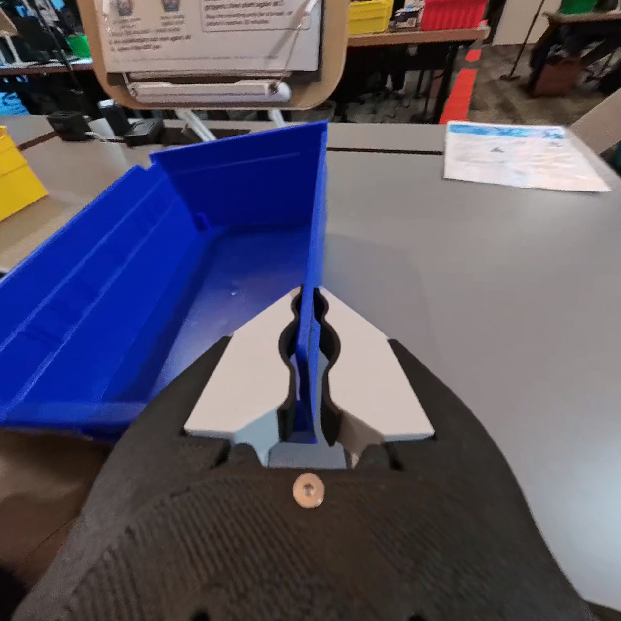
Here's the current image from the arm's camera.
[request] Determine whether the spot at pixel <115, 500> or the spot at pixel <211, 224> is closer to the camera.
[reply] the spot at pixel <115, 500>
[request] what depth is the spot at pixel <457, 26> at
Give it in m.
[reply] about 1.21 metres
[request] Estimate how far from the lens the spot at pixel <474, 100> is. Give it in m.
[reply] about 3.10 metres
